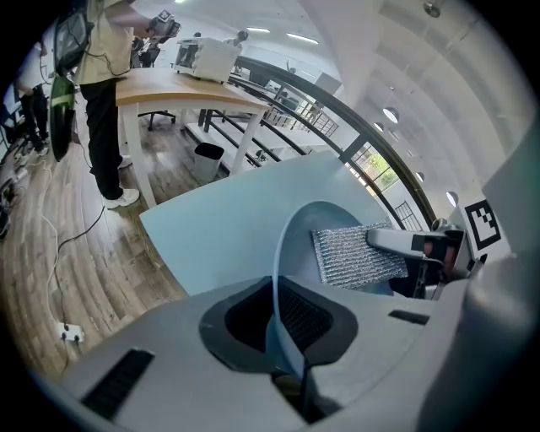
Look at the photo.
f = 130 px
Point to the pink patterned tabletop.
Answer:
not in this picture
The point at (265,232) and the scrubber at (355,256): distance? Give it in mm. A rough figure will do. Leave out the unit.
Answer:
126
